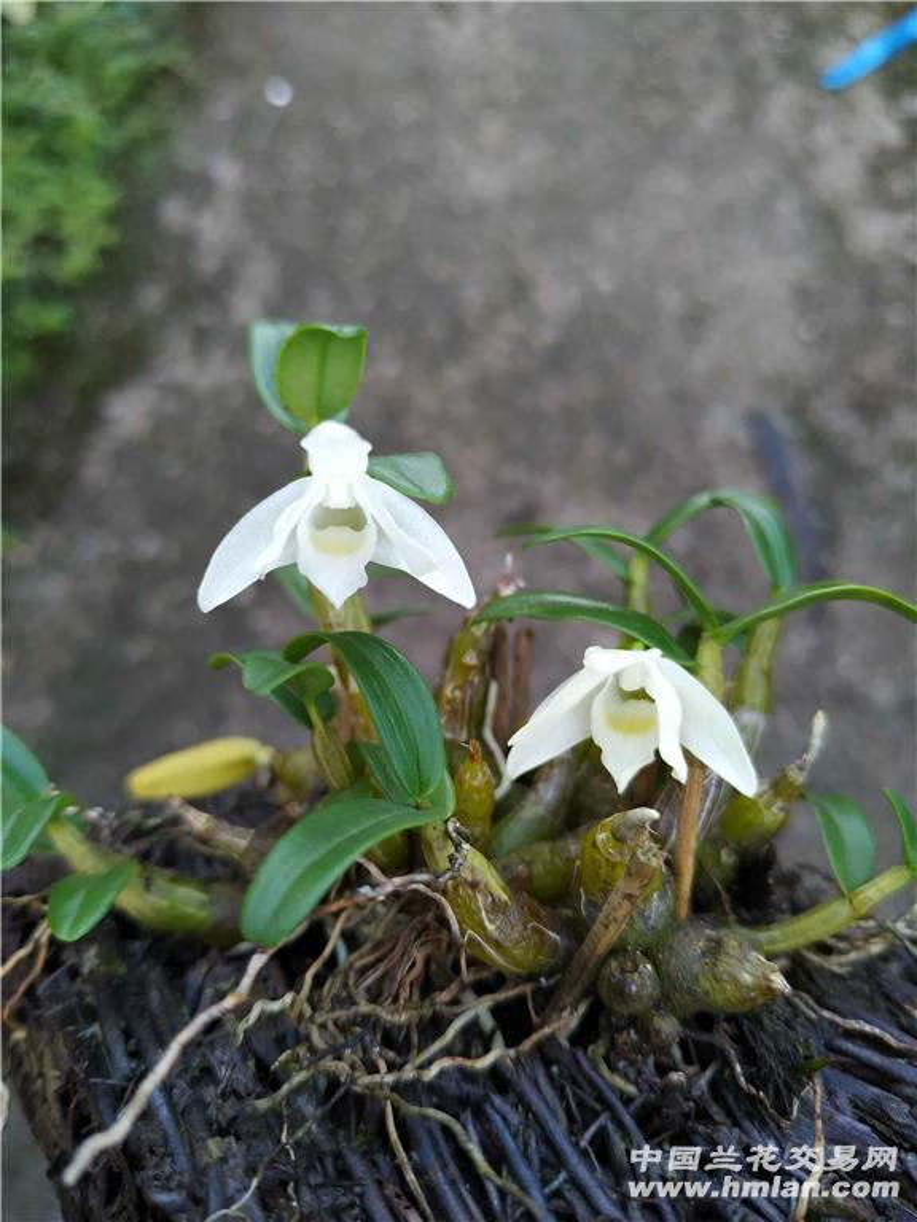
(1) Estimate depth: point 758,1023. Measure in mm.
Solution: Looks like 219 mm.
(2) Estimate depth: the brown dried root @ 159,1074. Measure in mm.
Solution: Looks like 199 mm.
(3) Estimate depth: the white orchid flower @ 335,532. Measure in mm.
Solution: Looks like 212 mm.
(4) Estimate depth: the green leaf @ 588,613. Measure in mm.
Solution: Looks like 221 mm.
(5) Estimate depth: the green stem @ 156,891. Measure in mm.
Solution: Looks like 234 mm.
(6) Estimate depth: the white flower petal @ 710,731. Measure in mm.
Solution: Looks like 212 mm.
